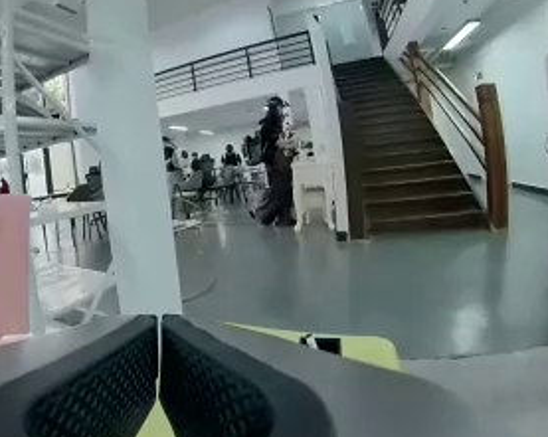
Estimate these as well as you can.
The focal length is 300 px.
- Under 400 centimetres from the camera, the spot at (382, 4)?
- no
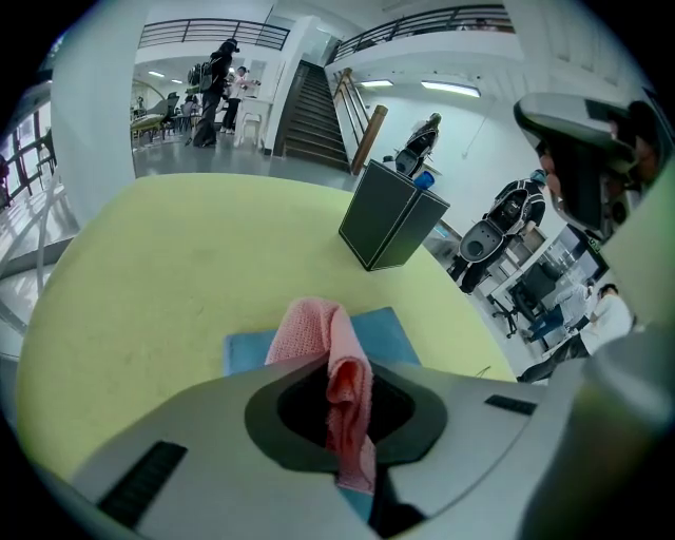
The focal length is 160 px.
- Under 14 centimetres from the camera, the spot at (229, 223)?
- no
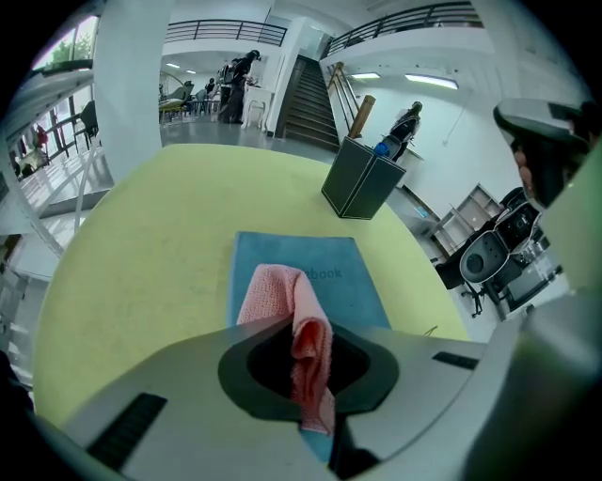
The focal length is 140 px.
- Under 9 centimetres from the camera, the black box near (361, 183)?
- no
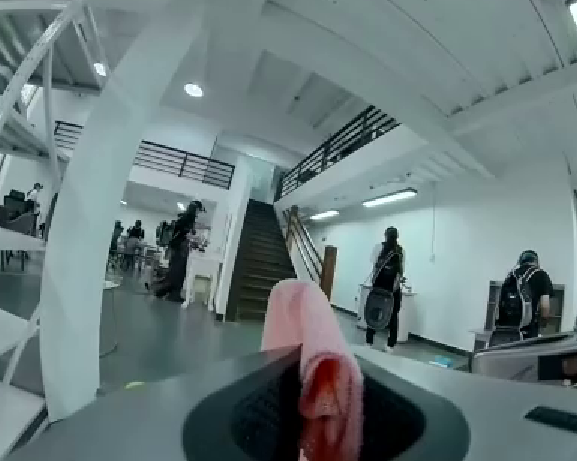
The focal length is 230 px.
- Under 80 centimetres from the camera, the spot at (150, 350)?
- no
